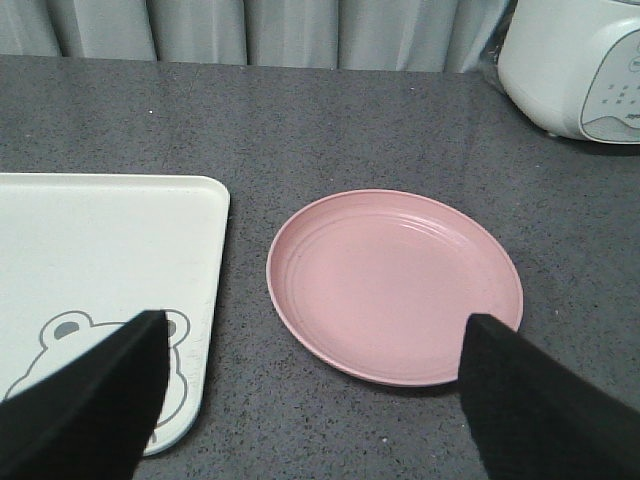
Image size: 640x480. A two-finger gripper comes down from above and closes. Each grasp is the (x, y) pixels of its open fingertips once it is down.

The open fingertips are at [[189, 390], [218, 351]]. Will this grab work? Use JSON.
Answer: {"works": false, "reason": "slips"}

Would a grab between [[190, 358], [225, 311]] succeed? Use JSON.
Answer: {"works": false, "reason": "slips"}

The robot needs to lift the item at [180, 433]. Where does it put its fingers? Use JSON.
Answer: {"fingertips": [[189, 329], [229, 331]]}

